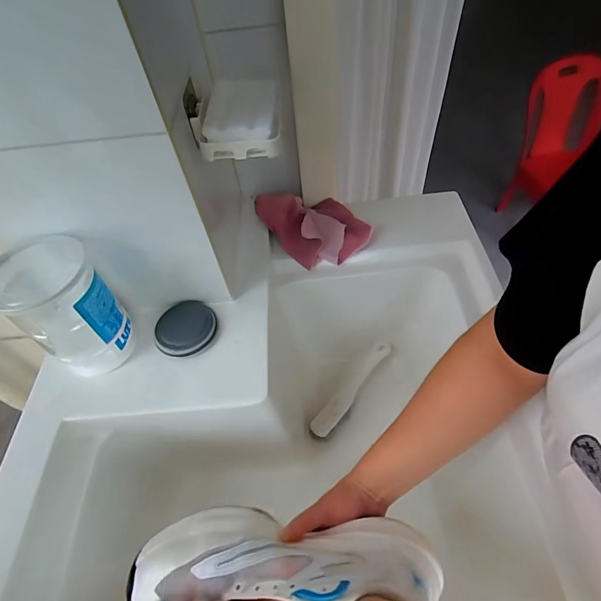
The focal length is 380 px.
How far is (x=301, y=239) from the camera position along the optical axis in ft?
1.965

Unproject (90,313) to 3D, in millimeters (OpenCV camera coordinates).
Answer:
(-226, 14, 410)

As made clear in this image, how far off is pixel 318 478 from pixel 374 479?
0.687 ft

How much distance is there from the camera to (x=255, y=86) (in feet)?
1.407

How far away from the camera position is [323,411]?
0.655 metres

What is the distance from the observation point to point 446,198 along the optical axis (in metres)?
0.657

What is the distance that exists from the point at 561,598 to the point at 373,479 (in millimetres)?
185

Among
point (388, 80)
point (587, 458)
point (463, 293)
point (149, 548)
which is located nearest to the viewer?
point (587, 458)

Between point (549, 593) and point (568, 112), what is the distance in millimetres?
1912

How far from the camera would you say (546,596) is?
352 millimetres

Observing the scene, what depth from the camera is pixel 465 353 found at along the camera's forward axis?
40.4 centimetres

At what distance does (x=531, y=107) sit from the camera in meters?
1.600

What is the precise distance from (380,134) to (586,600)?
112.9cm

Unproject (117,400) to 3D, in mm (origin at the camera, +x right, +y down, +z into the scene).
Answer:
(-220, 120, 457)

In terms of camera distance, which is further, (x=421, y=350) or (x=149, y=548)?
(x=421, y=350)

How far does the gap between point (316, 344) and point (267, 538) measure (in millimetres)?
325

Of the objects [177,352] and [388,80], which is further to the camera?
[388,80]

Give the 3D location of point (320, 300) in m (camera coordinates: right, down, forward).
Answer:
(0.032, 0.000, 0.618)

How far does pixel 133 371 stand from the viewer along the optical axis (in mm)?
481

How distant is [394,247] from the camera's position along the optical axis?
1.983 ft

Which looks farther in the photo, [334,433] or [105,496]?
[334,433]

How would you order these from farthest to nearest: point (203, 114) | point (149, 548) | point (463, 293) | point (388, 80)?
point (388, 80)
point (463, 293)
point (203, 114)
point (149, 548)

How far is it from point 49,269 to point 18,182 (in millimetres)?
117
